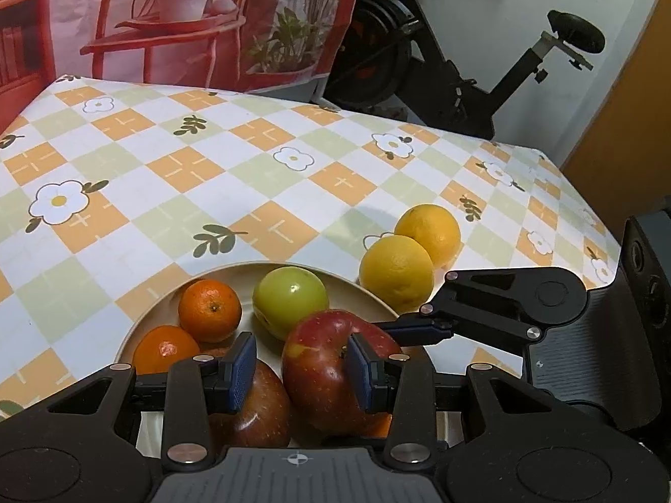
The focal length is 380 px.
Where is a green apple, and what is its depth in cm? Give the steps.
Location: (287, 295)
Edges: (258, 320), (316, 276)
Size in the image = sqrt((316 - 258)^2 + (320 - 276)^2) = 73 px
Real size ≈ 4.2 cm
Depth = focal length * real size / size in the image = 380 * 4.2 / 73 = 21.9 cm
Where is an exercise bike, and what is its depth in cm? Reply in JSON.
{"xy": [377, 67], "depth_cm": 128.1}
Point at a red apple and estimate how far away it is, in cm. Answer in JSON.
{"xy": [312, 366], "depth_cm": 15.5}
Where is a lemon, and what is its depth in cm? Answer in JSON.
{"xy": [397, 269], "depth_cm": 24.4}
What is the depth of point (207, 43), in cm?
80.4
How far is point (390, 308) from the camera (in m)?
0.247
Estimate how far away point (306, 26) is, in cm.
103.0
